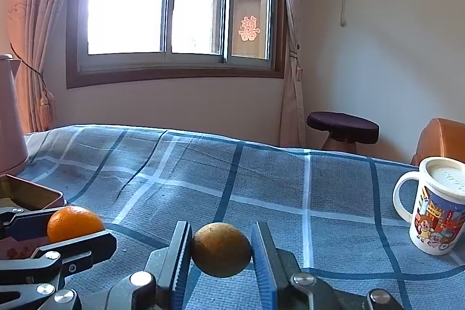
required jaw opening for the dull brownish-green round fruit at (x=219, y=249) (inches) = 1
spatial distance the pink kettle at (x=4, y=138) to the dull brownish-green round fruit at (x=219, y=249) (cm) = 47
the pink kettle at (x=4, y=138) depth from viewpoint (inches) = 14
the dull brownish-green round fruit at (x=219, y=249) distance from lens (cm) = 11
